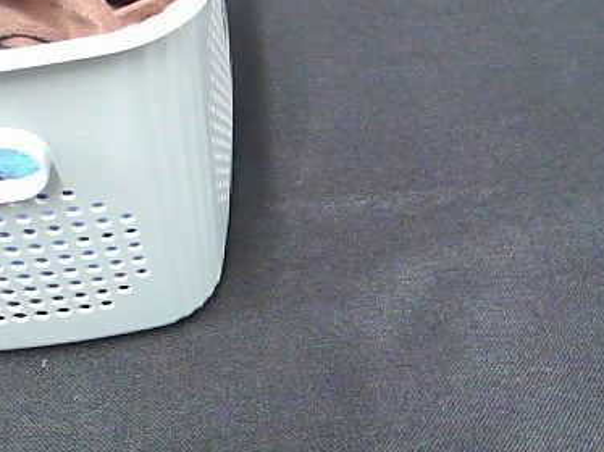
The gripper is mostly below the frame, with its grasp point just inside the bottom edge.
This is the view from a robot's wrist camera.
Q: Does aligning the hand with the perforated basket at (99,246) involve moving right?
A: nope
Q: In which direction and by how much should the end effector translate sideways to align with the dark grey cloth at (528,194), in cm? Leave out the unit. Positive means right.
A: 14.1
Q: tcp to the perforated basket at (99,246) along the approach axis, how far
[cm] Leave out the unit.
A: 23.1
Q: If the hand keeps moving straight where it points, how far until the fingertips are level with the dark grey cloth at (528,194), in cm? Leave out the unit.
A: 35.9
